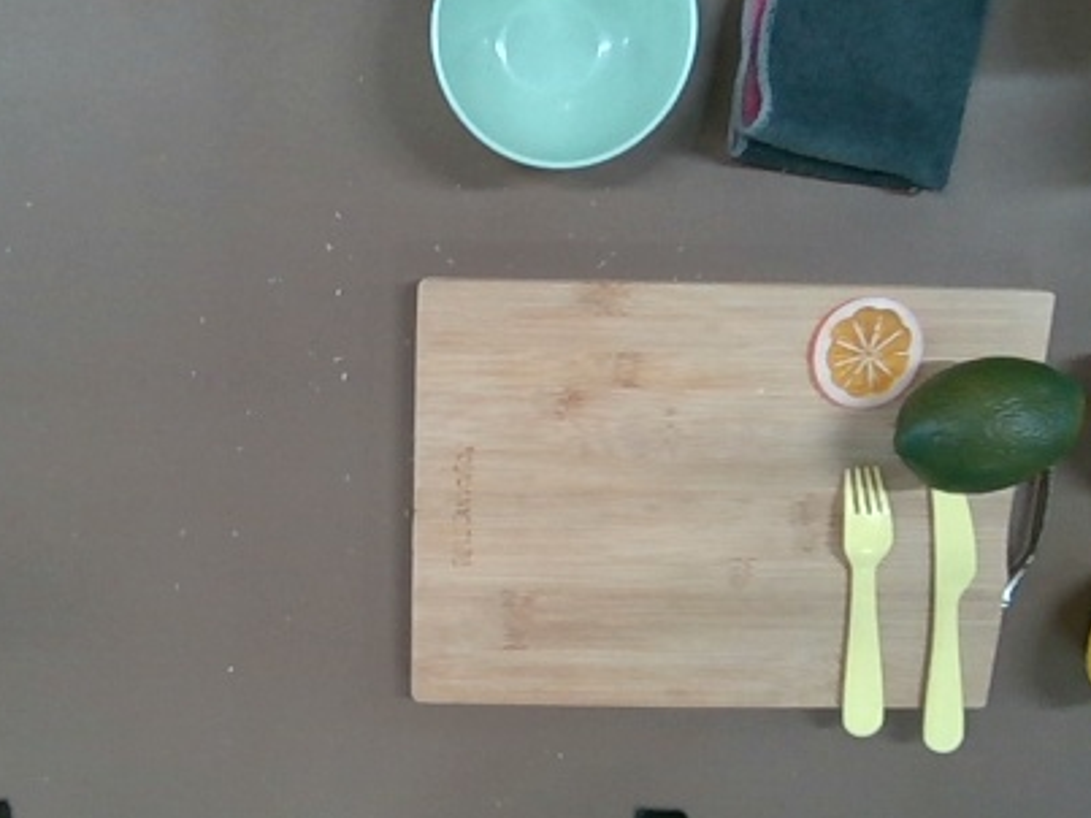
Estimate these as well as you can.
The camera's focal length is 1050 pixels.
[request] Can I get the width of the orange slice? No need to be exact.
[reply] ~0.06 m
